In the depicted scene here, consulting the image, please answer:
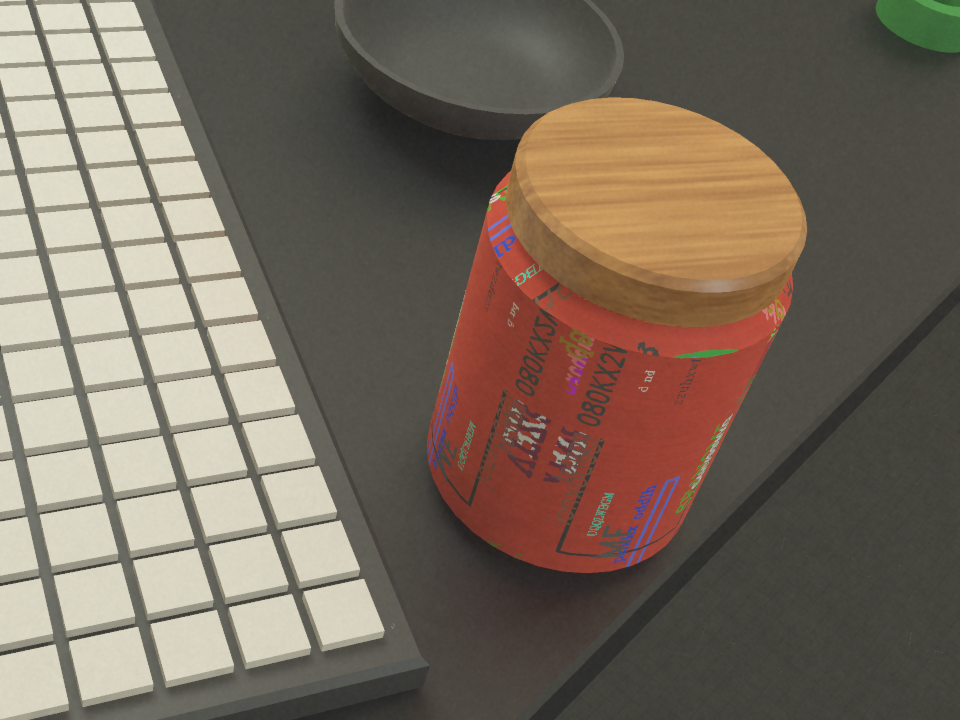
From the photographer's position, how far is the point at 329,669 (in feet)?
1.09

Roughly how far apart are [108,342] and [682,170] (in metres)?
0.17

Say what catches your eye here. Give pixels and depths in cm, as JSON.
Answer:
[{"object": "bowl", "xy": [480, 59], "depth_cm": 55.2}]

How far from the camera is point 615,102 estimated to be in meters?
0.35

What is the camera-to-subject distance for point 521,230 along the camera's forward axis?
0.32 metres

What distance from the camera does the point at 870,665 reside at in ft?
5.10

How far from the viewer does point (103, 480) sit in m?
0.36

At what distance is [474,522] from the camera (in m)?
0.38

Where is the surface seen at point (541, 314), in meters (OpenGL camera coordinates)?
(0.014, 0.011, -0.322)

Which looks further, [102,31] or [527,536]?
[102,31]

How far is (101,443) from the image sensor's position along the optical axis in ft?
1.20

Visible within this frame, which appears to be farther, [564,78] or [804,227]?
[564,78]

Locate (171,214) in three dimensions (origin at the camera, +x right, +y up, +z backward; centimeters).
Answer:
(-9.7, 4.6, -43.0)

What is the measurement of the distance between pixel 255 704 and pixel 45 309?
137mm

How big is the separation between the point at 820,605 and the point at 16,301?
1352 millimetres

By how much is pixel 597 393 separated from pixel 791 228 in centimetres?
6.1

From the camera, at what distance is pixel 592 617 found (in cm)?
37.5

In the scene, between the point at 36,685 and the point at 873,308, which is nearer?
the point at 36,685
